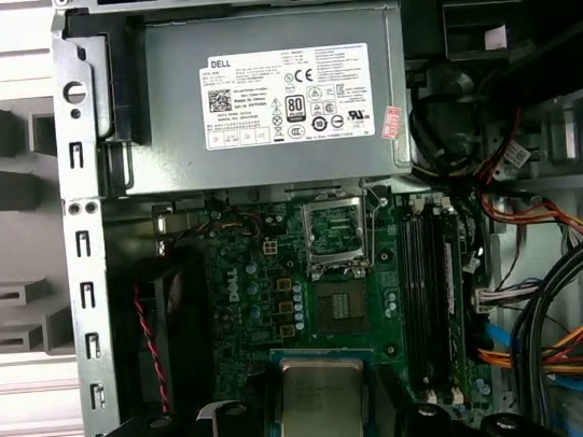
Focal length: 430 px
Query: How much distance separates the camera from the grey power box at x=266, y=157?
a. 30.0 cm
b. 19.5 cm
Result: b
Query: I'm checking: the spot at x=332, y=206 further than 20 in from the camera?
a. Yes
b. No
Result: b
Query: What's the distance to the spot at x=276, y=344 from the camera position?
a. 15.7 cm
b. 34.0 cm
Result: b
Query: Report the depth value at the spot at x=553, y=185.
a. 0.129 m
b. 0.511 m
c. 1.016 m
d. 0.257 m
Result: d
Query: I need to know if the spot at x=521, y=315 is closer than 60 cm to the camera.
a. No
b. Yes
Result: b
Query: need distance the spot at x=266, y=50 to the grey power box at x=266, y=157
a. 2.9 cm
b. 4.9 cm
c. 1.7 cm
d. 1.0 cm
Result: b
